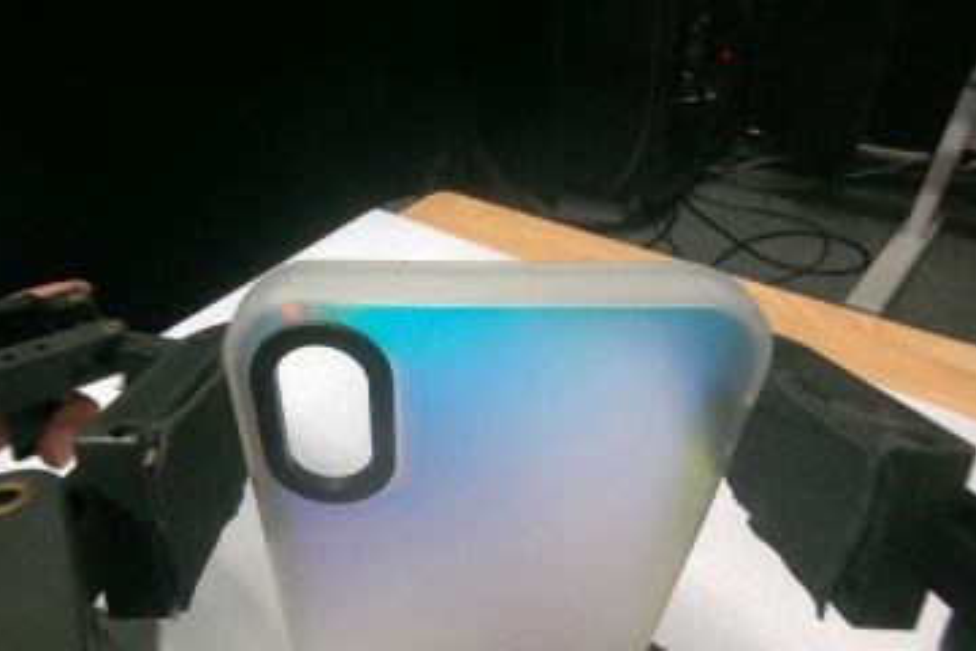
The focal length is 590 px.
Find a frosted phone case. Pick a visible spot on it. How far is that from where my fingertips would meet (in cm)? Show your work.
Where the fingertips would meet: at (468, 368), depth ≈ 11.2 cm
Frosted phone case: at (565, 375), depth ≈ 7.0 cm
Forward = object depth - fingertip depth = 7.0 - 11.2 = -4.2 cm
Right of the fingertips ≈ 0.8 cm
Down from the fingertips ≈ -0.2 cm
Distance = sqrt(forward^2 + right^2 + down^2) = sqrt((-4.2)^2 + 0.8^2 + (-0.2)^2) = 4.3 cm
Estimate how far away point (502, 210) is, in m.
0.63
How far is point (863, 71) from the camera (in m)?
1.32
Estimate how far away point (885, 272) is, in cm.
134.0
